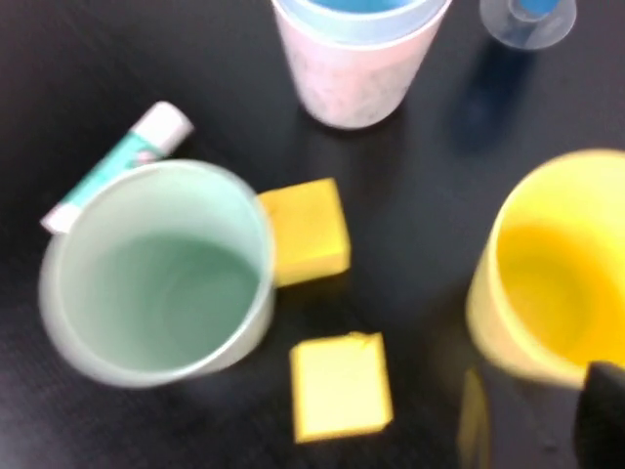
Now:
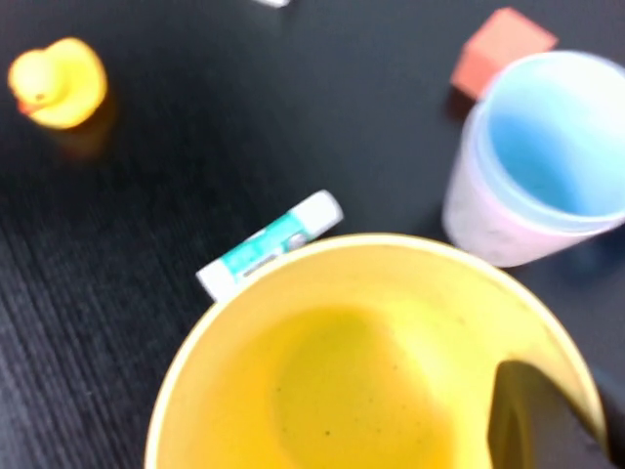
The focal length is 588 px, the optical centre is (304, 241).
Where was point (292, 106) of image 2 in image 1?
[117, 28]
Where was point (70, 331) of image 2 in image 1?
out of view
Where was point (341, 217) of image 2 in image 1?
[190, 127]
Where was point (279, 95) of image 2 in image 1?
[101, 21]
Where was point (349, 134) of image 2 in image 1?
[183, 42]
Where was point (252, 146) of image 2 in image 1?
[82, 79]
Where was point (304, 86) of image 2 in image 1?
[125, 5]
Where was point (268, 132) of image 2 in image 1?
[96, 61]
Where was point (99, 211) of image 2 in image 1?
out of view
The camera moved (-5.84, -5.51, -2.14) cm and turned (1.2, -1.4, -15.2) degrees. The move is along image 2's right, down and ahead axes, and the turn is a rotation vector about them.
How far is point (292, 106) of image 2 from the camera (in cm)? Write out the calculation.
Same point in image 1: (117, 28)
Lens distortion: small
Corrected for the turn = (117, 28) rotated by (-1.2, 1.4, 15.2) degrees = (194, 4)
Parallax in y = 4 − 106 = -102 px
Pixels from centre = 4 − 241 = -237 px
Depth = (focal length × move down − pixels from centre × move ahead) / parallax = (588 × (-5.51) − (-237) × (-2.14)) / (-102) = (-3239.88 − 507.18) / (-102) = -3747.06 / (-102) = 36.7 cm
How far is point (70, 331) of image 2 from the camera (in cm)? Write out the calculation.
Same point in image 1: out of view, so can't triangulate
Depth by eye ≈ 31.8 cm
